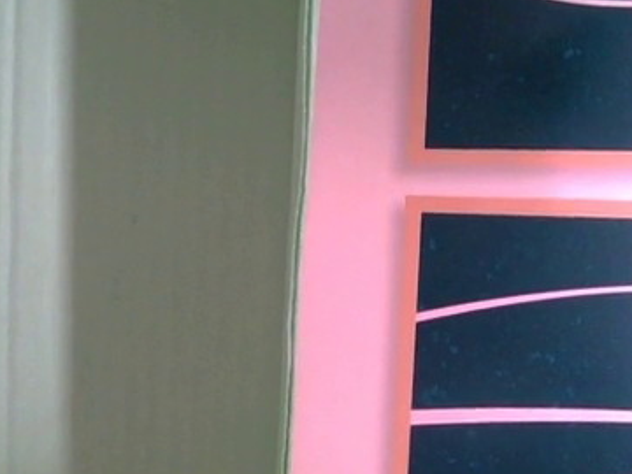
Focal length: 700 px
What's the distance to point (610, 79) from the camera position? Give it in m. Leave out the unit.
0.467
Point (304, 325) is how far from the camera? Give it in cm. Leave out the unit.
49.7
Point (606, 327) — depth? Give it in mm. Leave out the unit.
469
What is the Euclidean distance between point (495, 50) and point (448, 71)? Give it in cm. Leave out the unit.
3.3
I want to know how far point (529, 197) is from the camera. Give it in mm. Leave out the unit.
475
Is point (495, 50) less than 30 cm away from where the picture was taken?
No
